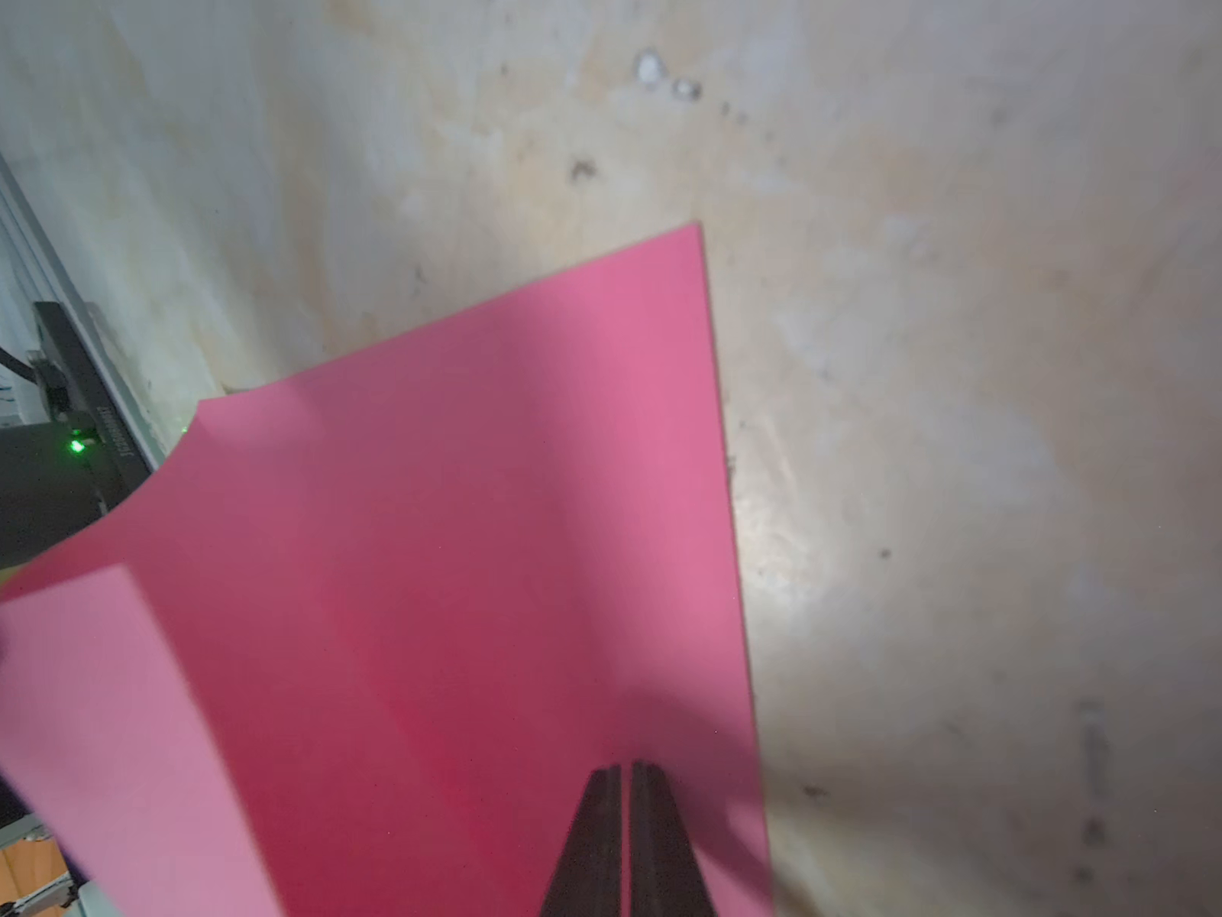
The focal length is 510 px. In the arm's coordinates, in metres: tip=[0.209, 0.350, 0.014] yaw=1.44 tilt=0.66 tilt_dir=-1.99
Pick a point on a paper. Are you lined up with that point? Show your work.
Paper: pixel (489, 654)
Going straight down, the gripper lands at: (632, 777)
Gap right in the picture ~ -0.035 m
Gap up in the picture ~ 0.012 m
Picture right, in the arm's axes = (cos(yaw), sin(yaw)) = (cos(1.44), sin(1.44)) = (0.130, 0.991)
Picture up, in the arm's axes = (-sin(yaw), cos(yaw)) = (-0.991, 0.130)
Move = gap right * picture right + gap up * picture up = -0.035 * (0.130, 0.991) + 0.012 * (-0.991, 0.130) = (-0.016, -0.033) m
New position = tip + move = (0.209, 0.350) + (-0.016, -0.033) = (0.193, 0.317) m
Length of the move = sqrt((-0.016)**2 + (-0.033)**2) = 0.037 m
Lined up (within 0.02 m)? 0.037 >= 0.02, so no
